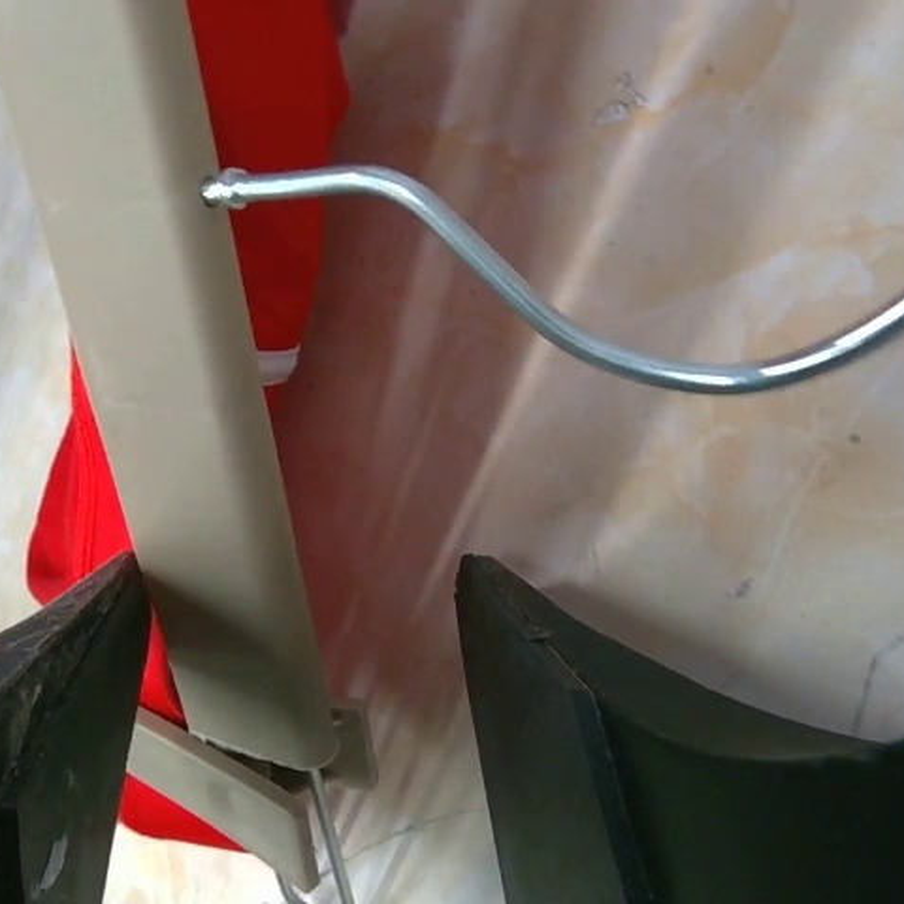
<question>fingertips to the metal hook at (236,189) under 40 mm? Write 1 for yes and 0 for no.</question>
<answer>0</answer>
